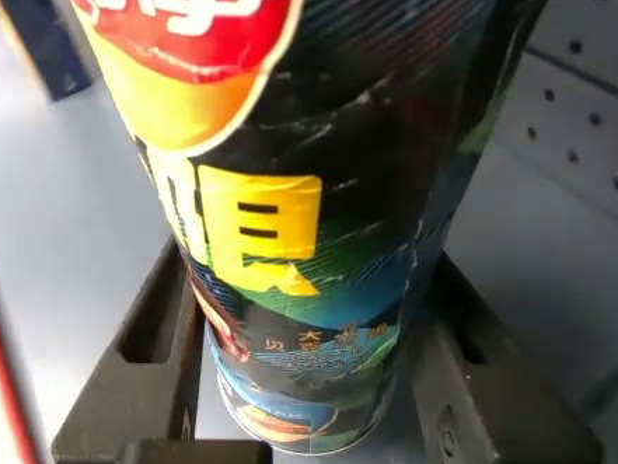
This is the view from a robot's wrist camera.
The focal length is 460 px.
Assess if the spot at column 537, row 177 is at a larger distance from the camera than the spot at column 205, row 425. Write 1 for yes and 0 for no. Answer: 1
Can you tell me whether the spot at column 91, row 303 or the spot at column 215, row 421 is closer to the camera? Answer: The spot at column 215, row 421
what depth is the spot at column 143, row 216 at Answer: 26.3 centimetres
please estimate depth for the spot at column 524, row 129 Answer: 24.7 centimetres
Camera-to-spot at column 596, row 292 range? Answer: 22.9 centimetres
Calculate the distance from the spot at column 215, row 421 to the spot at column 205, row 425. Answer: 0.4 centimetres
